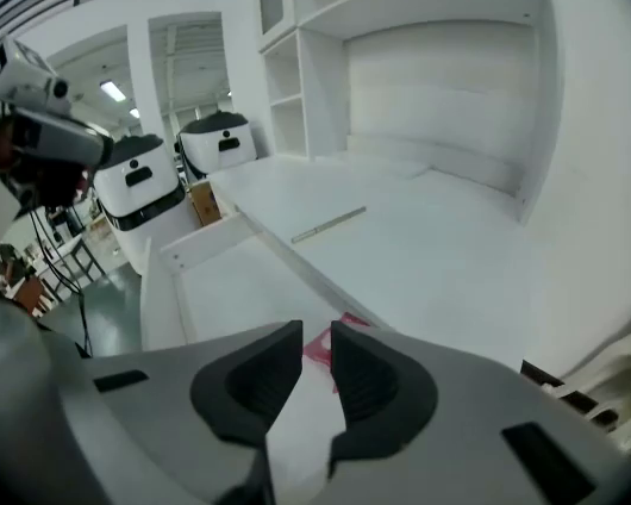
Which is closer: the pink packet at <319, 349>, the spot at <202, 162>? The pink packet at <319, 349>
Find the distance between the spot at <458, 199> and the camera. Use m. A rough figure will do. 0.34 m
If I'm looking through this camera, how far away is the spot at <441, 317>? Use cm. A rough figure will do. 16 cm
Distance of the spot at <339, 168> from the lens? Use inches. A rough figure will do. 21 in
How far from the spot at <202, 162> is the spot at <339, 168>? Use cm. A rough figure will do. 109 cm
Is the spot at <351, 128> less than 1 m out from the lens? Yep
